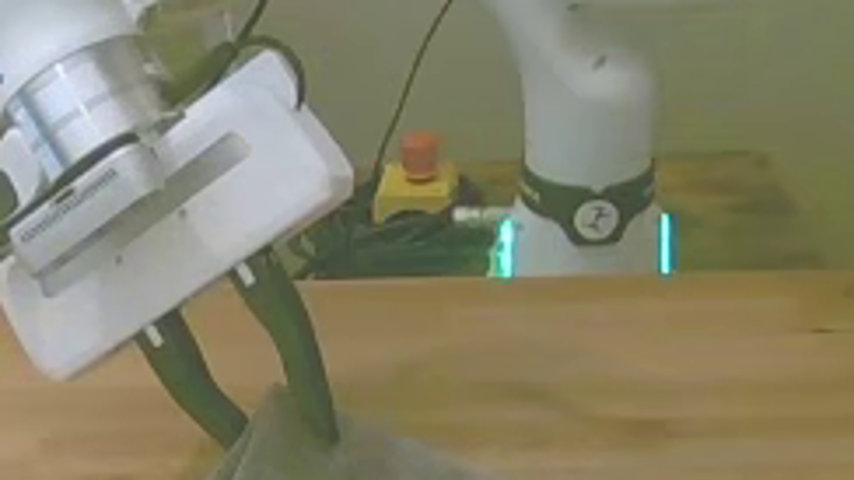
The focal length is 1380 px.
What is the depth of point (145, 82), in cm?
67.7
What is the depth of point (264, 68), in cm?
66.8
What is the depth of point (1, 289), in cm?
71.8
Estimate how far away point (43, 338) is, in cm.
72.2
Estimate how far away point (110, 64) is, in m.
0.67
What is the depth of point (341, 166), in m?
0.67
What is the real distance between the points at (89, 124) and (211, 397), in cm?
15.0
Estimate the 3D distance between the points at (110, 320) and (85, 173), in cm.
7.6
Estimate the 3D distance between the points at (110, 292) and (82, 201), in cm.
4.8
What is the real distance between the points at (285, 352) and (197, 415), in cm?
6.1
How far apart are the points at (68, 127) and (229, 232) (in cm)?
9.1
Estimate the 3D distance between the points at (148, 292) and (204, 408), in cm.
6.5
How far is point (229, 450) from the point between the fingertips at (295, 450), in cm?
3.4
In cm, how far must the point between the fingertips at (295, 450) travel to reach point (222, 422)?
4.0
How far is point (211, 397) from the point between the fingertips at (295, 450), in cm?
5.1
